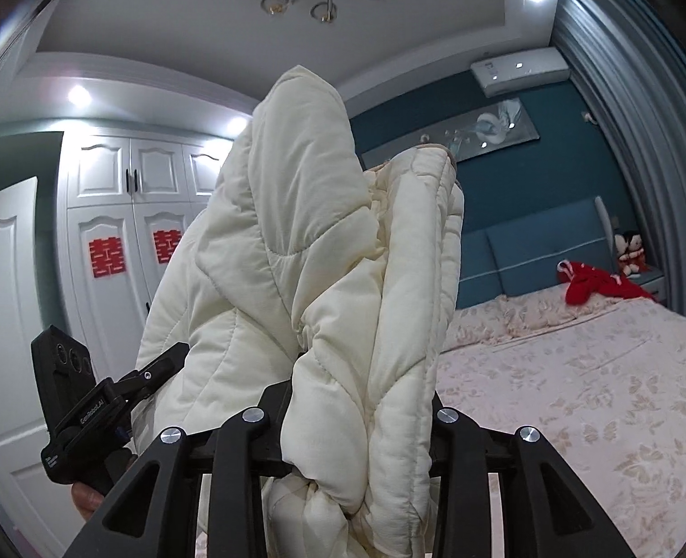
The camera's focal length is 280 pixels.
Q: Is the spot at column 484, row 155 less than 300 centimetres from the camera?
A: Yes
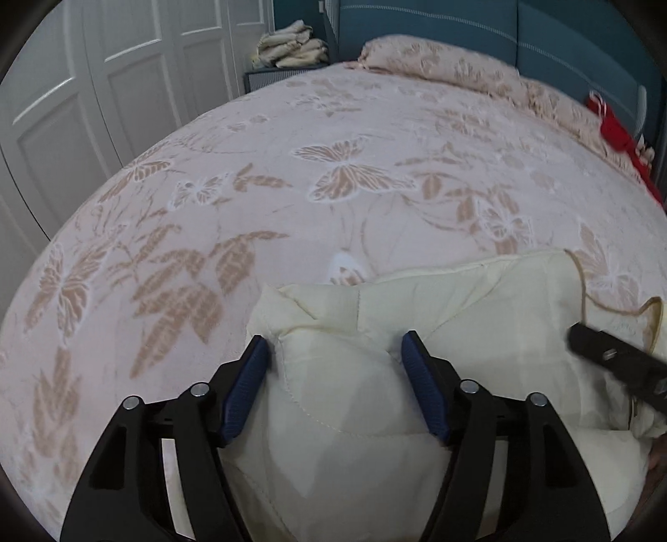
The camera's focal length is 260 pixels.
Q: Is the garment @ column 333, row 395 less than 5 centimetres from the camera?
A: No
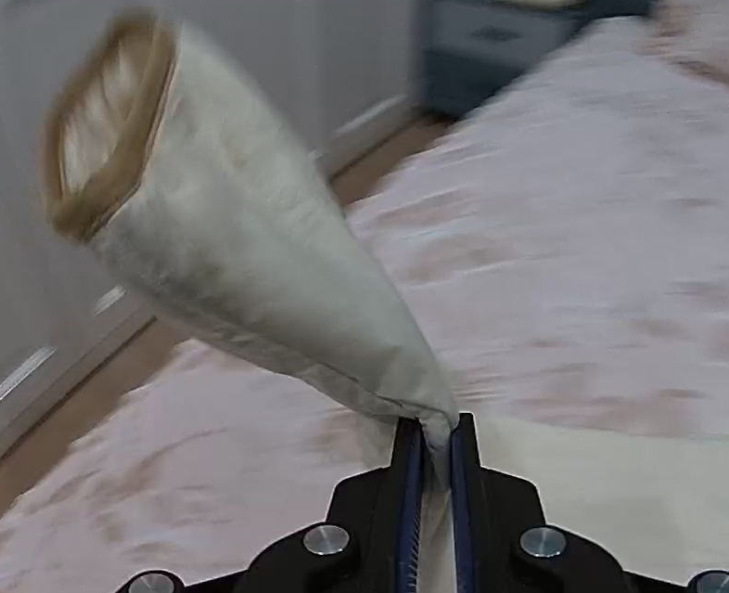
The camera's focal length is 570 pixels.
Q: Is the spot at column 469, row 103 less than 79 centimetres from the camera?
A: No
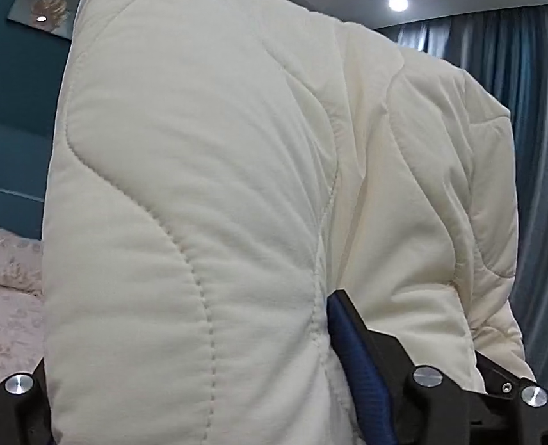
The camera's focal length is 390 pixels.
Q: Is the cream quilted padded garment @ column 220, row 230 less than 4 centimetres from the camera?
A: No
